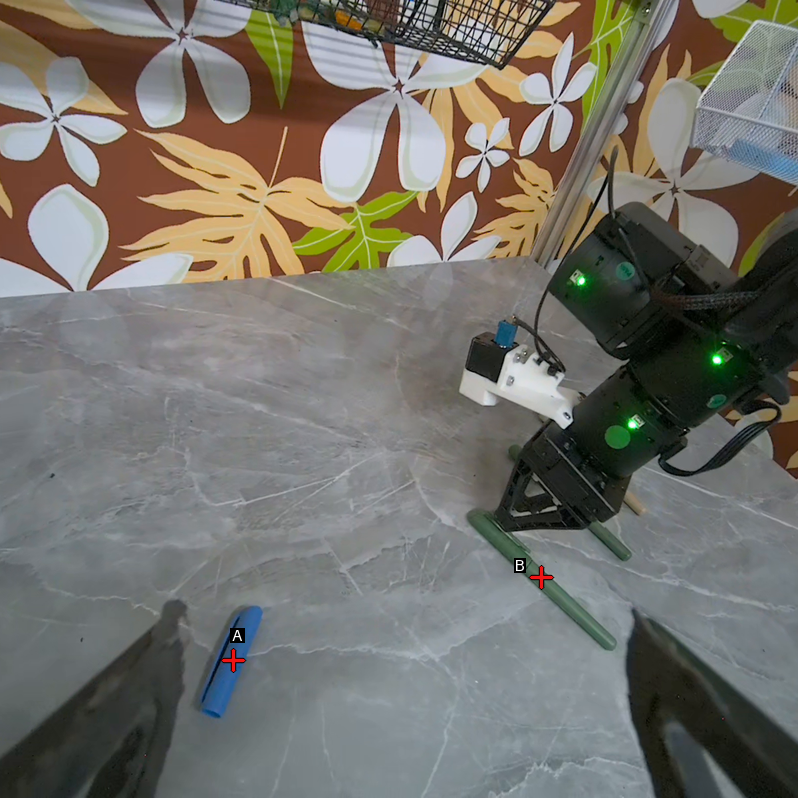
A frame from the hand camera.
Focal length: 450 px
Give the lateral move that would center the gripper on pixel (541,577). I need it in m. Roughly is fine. Right 0.12 metres.
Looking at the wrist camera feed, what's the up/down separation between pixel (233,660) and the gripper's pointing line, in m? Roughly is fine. Down 0.17 metres.
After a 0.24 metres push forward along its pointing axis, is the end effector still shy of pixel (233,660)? No.
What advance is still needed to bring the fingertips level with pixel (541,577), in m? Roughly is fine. 0.20 metres.
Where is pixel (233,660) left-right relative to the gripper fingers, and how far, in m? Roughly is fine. Left 0.10 metres.
